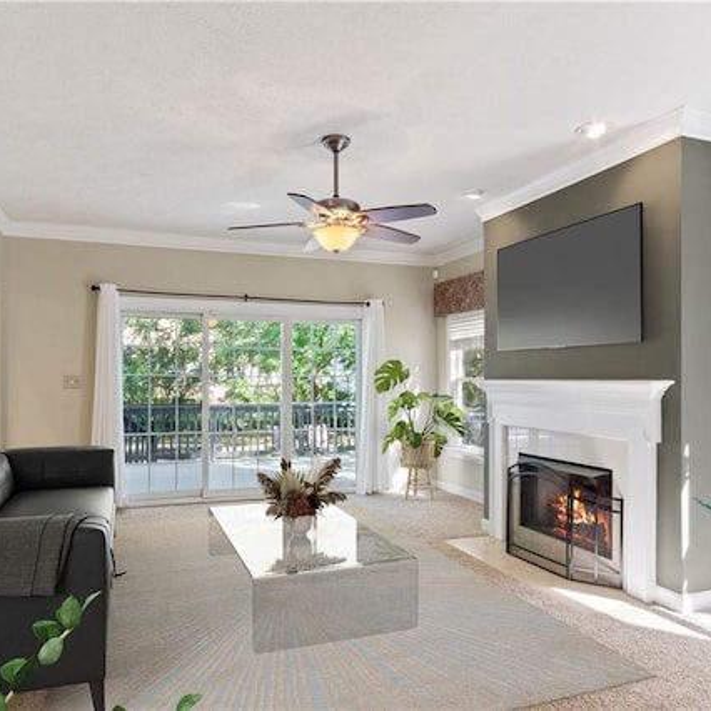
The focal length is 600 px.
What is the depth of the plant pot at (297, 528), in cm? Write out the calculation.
Edge pixels: (282, 526), (316, 526)
Real size ≈ 19.7 cm
Size in the image = 316 − 282 = 34 px
Depth = focal length × real size / size in the image = 600 × 19.7 / 34 = 347.6 cm
